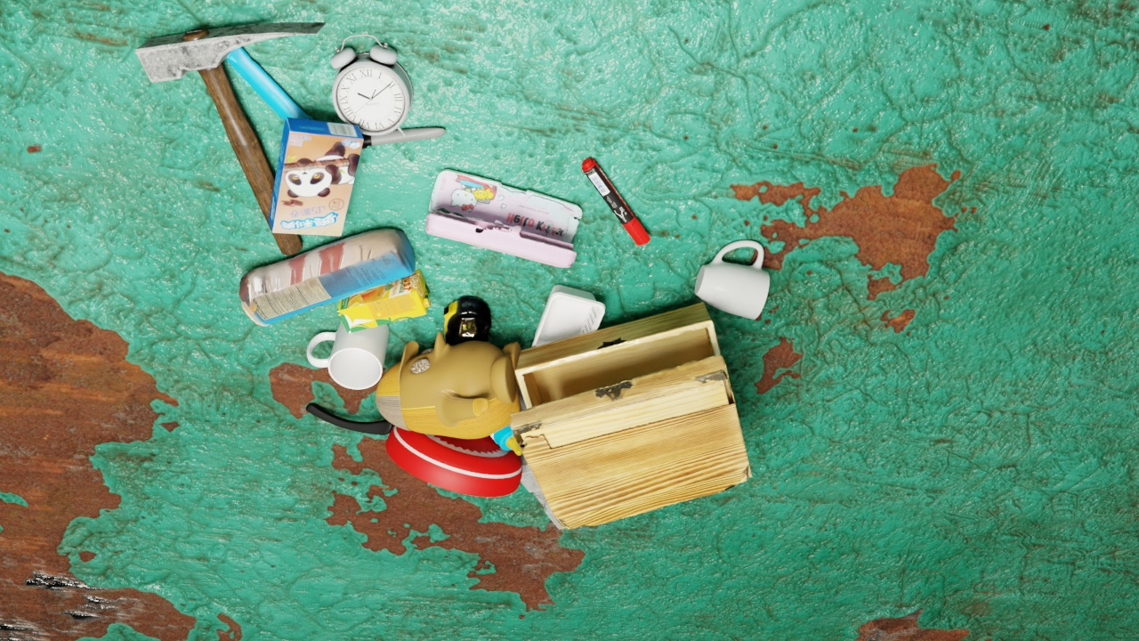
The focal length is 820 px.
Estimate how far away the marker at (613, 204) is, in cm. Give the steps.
Opposite edges: (584, 159), (646, 243)
True span across the line of sight ≈ 14.0 cm
Span in the image = √((646 − 584)² + (243 − 159)²) = 104 px
Depth = focal length × true span / span in the image = 820 × 14.0 / 104 = 110.4 cm
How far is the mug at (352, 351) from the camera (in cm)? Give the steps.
Opposite edges: (306, 354), (385, 354)
True span across the line of sight ≈ 11.4 cm
Span in the image = 385 − 306 = 79 px
Depth = focal length × true span / span in the image = 820 × 11.4 / 79 = 118.3 cm
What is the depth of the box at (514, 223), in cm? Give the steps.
Opposite edges: (431, 199), (574, 236)
True span across the line of sight ≈ 19.7 cm
Span in the image = √((574 − 431)² + (236 − 199)²) = 148 px
Depth = focal length × true span / span in the image = 820 × 19.7 / 148 = 109.1 cm
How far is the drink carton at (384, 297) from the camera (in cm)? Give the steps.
Opposite edges: (343, 322), (428, 290)
True span across the line of sight ≈ 12.6 cm
Span in the image = √((428 − 343)² + (322 − 290)²) = 91 px
Depth = focal length × true span / span in the image = 820 × 12.6 / 91 = 113.5 cm
